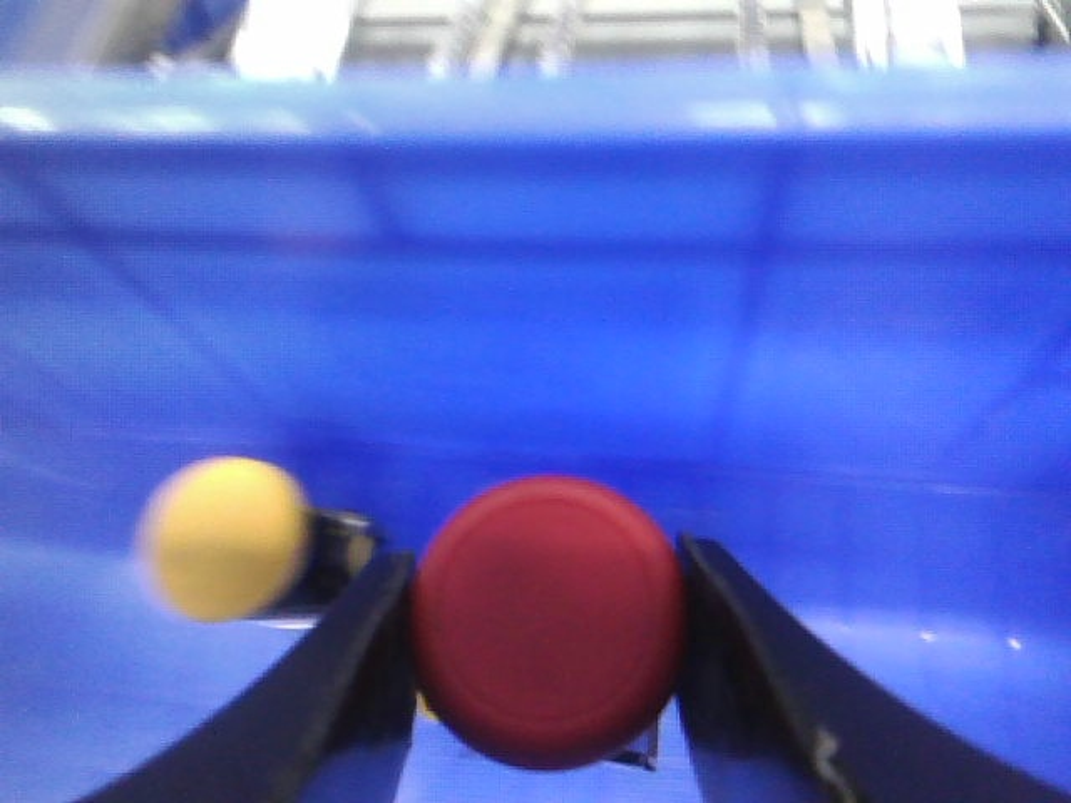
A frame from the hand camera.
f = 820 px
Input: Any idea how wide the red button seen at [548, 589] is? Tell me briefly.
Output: 3.4 cm wide.
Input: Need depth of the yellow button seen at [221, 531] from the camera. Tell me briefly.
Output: Roughly 19.4 cm.
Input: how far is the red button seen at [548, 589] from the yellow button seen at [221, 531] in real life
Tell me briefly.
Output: About 11.9 cm, straight-line.
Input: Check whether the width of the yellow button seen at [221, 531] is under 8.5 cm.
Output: Yes.
